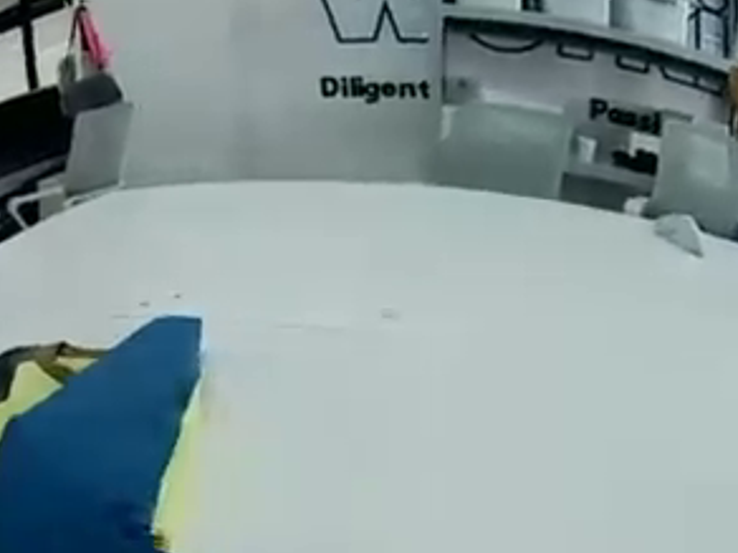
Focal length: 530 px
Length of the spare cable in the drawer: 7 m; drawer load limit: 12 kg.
how far apart the counter at (x=590, y=450) and the spot at pixel (x=395, y=400)
Answer in meters. -> Measured point to point, the counter at (x=590, y=450) and the spot at pixel (x=395, y=400) are 0.128m apart.
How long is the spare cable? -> The spare cable is 7 m long.
Along the viewing direction, how far away is the spot at pixel (x=380, y=74), in meters? -> The distance from the camera to the spot at pixel (x=380, y=74) is 2.500m.
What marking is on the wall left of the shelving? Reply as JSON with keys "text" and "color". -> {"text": "Diligent", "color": "black"}
distance from camera to the spot at pixel (x=246, y=49), in meters? -> In camera coordinates, the spot at pixel (x=246, y=49) has a depth of 2.486m.
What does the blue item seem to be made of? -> It seems to be made of fabric.
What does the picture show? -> A big pale table with a blue and yellow item lying at its left, with chairs and a wall with black lettering behind it.
